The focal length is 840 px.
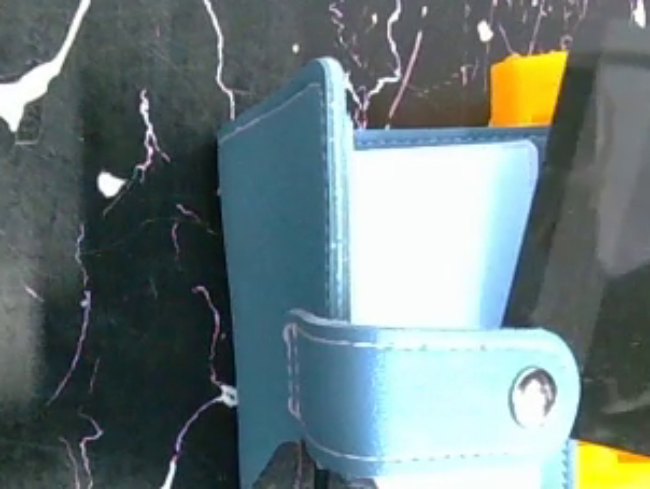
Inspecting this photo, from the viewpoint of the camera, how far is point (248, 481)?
7.43 inches

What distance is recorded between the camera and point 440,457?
0.396 feet

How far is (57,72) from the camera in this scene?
0.597ft

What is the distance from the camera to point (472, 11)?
0.266 m

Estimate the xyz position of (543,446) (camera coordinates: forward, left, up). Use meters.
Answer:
(0.130, -0.035, -0.032)

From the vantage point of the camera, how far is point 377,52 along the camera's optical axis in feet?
0.787

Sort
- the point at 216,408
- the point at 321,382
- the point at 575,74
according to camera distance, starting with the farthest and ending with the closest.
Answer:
1. the point at 216,408
2. the point at 575,74
3. the point at 321,382

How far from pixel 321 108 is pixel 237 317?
64 mm

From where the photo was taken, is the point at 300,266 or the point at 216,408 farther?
the point at 216,408

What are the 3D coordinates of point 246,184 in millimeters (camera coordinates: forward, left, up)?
(174, 16, 12)

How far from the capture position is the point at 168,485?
0.192 meters

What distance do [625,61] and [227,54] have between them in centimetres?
9.2

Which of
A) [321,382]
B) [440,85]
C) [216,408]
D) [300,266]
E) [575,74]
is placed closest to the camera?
[321,382]

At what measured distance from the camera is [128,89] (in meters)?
0.192

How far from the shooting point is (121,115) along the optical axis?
7.51 inches

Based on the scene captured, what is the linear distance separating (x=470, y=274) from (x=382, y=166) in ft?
0.093

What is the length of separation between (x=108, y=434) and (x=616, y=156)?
12.2 cm

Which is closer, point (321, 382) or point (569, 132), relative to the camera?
point (321, 382)

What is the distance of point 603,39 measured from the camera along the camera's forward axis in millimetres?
167

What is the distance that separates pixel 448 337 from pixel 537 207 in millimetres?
55

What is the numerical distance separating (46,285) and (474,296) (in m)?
0.089

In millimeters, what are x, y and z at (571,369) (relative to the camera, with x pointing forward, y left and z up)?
(133, -39, -20)

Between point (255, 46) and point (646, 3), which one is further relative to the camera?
point (646, 3)
